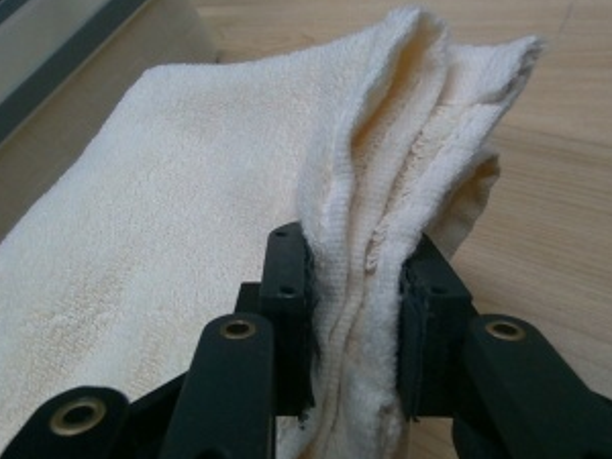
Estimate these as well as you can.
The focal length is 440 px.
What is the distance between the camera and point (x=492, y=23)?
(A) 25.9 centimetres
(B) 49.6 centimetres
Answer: A
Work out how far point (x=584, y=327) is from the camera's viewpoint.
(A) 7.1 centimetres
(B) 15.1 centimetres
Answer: B
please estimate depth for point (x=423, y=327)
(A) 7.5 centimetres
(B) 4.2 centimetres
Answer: A
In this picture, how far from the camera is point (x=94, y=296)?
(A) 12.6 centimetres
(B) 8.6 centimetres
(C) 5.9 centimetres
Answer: A
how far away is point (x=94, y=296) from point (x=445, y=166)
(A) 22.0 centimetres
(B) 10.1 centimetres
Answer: B
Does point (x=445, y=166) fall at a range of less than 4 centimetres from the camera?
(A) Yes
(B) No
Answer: B
